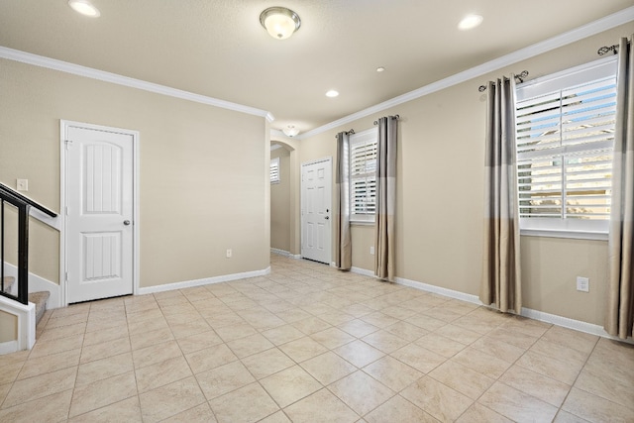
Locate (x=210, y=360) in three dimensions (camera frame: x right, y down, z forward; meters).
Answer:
(-0.79, 1.10, 2.12)

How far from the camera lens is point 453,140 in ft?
11.7

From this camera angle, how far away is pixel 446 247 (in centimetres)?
365

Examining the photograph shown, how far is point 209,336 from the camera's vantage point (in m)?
2.51

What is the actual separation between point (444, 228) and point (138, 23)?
387cm

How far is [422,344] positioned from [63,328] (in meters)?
3.24

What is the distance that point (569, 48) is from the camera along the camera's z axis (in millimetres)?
2689

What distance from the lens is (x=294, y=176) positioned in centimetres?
636

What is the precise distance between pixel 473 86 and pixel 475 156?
2.67 feet

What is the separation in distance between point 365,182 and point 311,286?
1.95 meters

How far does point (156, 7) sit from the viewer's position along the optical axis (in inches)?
90.0

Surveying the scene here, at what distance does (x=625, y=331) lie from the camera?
90.1 inches

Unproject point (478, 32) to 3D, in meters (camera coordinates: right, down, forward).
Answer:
(1.49, -1.65, 2.63)

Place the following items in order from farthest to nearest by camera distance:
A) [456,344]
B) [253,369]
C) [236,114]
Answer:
[236,114]
[456,344]
[253,369]

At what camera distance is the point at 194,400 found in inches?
65.9

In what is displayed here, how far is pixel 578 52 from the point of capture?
265 centimetres

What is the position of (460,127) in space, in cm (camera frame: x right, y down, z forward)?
(175, -103, 349)

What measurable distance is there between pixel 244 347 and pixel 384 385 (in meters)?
1.13

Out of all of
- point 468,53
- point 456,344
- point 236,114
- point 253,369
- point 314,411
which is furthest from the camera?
point 236,114

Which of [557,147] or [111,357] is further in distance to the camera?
[557,147]

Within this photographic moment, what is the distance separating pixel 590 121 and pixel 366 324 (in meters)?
2.77

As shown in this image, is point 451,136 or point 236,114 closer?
point 451,136

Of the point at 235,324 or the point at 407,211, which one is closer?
the point at 235,324
